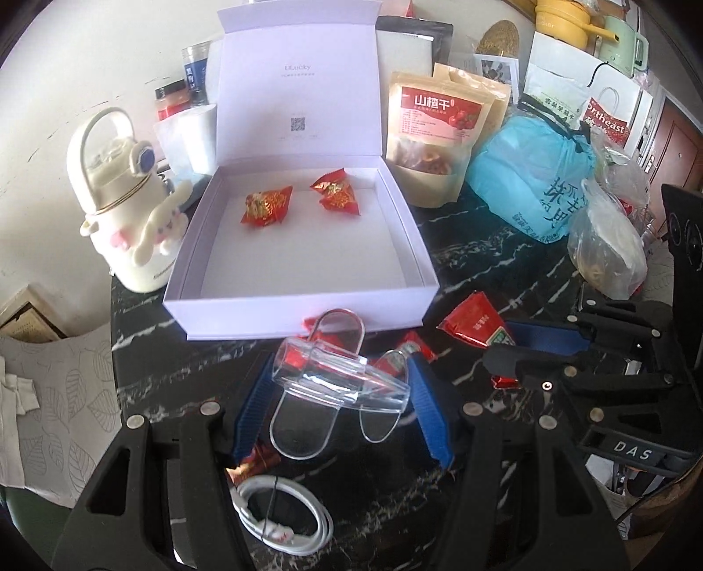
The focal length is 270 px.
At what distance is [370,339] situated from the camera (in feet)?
0.760

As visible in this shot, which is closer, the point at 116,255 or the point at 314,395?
the point at 314,395

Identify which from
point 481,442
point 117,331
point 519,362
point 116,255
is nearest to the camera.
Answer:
point 481,442

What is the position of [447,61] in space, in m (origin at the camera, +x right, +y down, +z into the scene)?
(0.170, -0.359, 0.304)

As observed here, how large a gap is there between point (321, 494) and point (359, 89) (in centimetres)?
43.4

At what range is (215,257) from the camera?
276mm

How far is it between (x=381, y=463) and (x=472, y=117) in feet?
1.252

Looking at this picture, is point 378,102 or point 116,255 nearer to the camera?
point 116,255

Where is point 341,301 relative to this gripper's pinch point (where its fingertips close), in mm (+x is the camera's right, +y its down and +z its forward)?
(0, -21, 65)

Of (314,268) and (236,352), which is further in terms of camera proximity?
(314,268)

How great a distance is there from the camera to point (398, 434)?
0.594 feet

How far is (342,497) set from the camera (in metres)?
0.149

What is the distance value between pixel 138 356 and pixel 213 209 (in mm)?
187

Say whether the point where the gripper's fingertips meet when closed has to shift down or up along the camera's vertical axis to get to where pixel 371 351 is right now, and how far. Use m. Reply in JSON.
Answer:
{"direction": "down", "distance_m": 0.024}

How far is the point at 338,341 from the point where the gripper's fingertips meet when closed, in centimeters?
9.8

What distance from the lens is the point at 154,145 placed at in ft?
1.196

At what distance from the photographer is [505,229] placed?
343 mm

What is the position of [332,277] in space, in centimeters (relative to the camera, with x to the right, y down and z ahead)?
(-1.0, -0.4, 26.8)

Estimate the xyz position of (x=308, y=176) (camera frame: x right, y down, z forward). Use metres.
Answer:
(-0.045, -0.141, 0.340)

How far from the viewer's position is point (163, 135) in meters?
0.302

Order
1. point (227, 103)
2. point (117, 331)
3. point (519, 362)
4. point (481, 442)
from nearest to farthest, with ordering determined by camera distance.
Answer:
point (481, 442)
point (519, 362)
point (117, 331)
point (227, 103)

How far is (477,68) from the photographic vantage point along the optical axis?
0.433 meters

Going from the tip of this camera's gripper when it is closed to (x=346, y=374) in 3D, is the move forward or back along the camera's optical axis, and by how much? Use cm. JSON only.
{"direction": "back", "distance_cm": 2.8}

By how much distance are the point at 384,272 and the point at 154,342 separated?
0.246 meters

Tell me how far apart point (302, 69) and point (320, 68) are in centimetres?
2.4

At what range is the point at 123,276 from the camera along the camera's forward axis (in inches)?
8.16

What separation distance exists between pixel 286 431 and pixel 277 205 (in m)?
0.229
